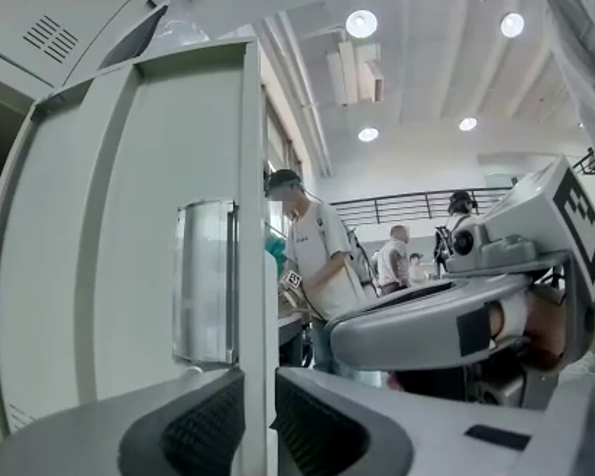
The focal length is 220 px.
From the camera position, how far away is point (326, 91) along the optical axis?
4.370 meters

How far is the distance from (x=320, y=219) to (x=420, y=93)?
4.884 metres

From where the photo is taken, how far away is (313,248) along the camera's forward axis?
129.0cm

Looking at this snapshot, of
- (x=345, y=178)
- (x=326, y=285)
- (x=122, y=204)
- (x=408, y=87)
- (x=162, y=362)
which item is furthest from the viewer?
(x=345, y=178)

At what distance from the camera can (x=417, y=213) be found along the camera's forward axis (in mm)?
5565

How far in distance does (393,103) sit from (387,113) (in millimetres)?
304

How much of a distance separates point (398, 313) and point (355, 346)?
2.3cm

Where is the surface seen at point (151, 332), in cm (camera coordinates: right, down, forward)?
(-9.2, 5.9, 11.1)

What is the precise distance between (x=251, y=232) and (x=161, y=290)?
0.069m

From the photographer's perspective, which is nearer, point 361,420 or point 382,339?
point 361,420

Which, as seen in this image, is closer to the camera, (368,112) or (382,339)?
(382,339)

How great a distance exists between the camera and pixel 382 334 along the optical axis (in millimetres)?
85

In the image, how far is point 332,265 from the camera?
1.216m

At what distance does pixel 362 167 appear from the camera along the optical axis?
568.1cm

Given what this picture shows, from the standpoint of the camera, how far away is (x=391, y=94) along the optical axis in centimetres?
429.9

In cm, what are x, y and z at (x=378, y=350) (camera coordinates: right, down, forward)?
(3.5, 4.6, 8.3)

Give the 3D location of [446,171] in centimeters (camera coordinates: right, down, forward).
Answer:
(355.5, -162.4, 480.3)

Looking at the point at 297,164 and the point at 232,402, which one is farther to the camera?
the point at 297,164

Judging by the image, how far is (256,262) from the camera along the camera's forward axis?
11.6 centimetres

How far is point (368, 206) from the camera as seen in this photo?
19.502 feet

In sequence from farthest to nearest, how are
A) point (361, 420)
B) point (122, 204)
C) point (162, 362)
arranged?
point (122, 204), point (162, 362), point (361, 420)

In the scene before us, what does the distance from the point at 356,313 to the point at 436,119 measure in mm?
6409

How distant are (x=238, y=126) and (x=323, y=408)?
176 mm
